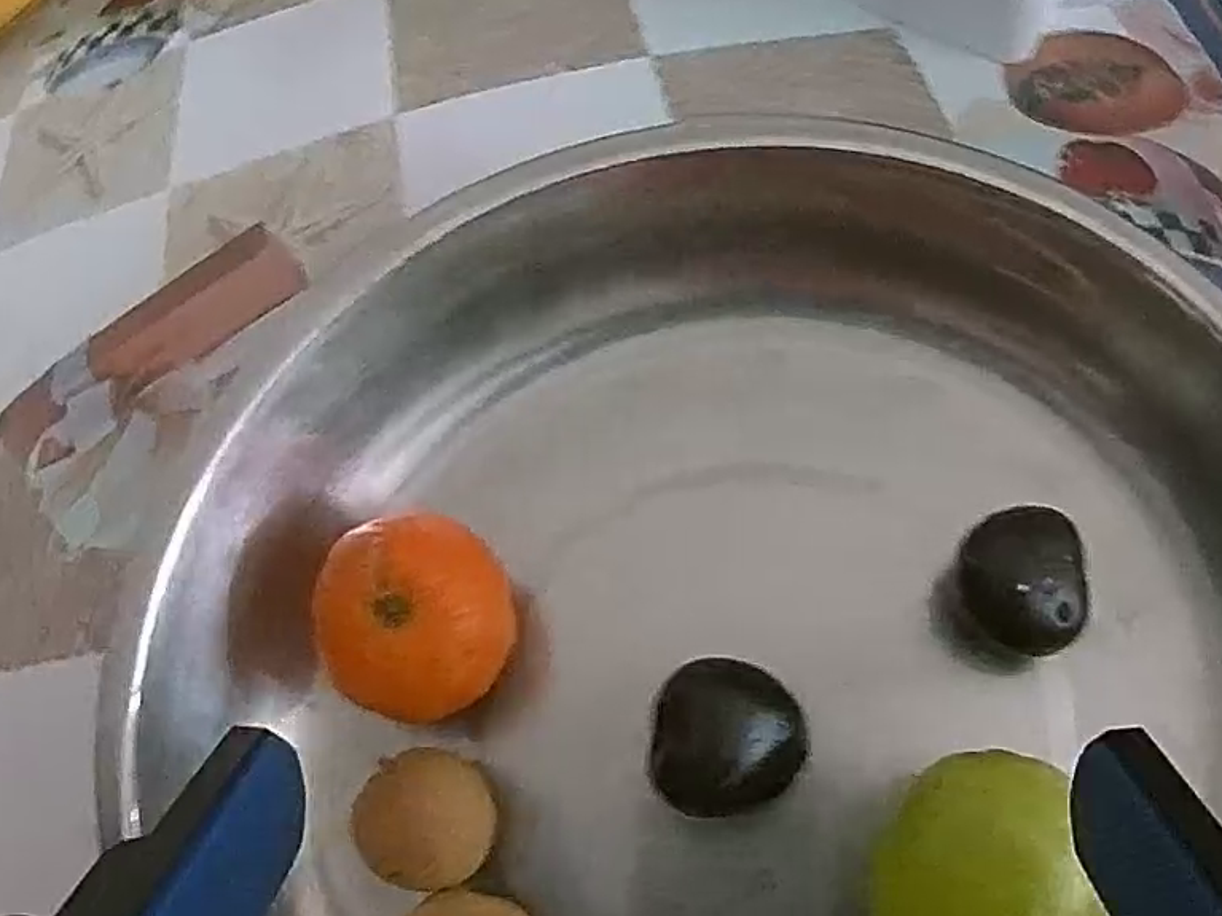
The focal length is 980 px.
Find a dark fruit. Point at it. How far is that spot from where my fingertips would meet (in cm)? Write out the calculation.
Where the fingertips would meet: at (688, 736), depth ≈ 12.9 cm
Dark fruit: at (725, 725), depth ≈ 15.1 cm
Forward = object depth - fingertip depth = 15.1 - 12.9 = 2.2 cm
Right of the fingertips ≈ 0.6 cm
Down from the fingertips ≈ 0.4 cm
Total distance = √(forward² + right² + down²) = √(2.2² + 0.6² + 0.4²) = 2.3 cm
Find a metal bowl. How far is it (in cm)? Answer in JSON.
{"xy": [725, 381], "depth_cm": 19.5}
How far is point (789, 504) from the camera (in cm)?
18.7
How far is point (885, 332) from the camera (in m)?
0.194
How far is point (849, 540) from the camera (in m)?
0.184
